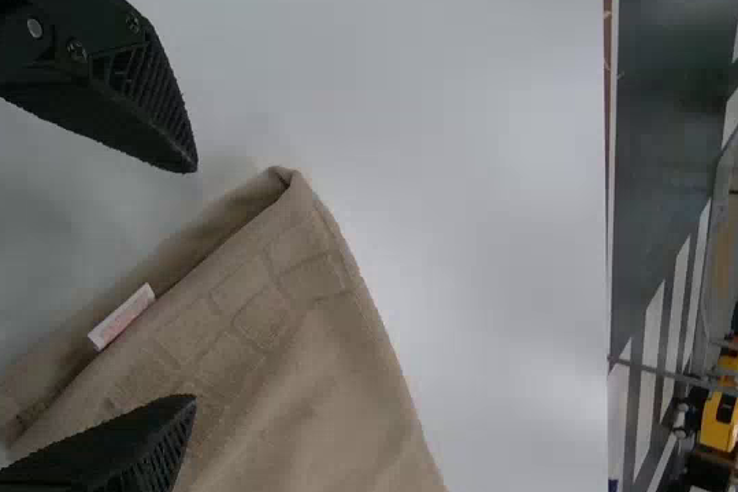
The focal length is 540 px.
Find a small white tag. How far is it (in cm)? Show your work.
Pixel: (122, 317)
Endpoints: (93, 343), (152, 291)
Apparent size = sqrt((152 - 93)^2 + (343 - 291)^2) = 79 px
True size: about 3.0 cm
Distance = focal length * true size / apparent size = 540 * 3.0 / 79 = 20.5 cm
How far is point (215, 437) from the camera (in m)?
0.26
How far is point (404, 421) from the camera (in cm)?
36.4
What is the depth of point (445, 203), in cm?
37.9
